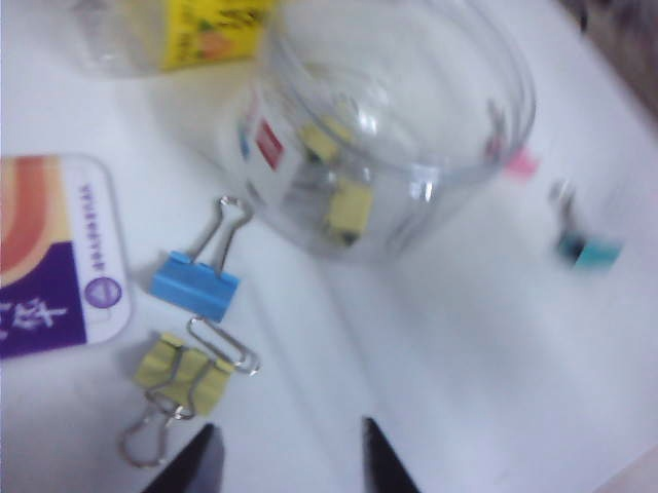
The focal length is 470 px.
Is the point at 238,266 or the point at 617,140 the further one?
the point at 617,140

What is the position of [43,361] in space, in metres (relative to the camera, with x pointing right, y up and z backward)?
(-0.086, -0.033, -0.138)

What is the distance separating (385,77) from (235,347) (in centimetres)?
15.3

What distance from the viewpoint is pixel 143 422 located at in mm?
141

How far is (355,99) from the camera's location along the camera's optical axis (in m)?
0.235

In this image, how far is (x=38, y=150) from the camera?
0.539 feet

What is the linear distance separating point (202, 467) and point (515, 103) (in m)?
0.158

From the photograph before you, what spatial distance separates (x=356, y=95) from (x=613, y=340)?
178 millimetres

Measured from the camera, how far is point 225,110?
0.666 ft

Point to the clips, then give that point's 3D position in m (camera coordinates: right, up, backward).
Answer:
(186, 373), at (-0.048, -0.040, -0.149)

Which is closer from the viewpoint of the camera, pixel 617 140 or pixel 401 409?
pixel 401 409

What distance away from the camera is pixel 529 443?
191 millimetres

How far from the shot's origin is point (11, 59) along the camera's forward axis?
0.578ft

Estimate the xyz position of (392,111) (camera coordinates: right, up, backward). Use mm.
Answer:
(28, 70, -241)

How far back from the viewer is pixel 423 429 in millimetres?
175

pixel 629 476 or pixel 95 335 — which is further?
pixel 629 476

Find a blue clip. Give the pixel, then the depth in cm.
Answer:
(196,285), 15.5 cm

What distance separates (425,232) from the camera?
0.709ft

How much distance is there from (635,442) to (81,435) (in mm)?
226
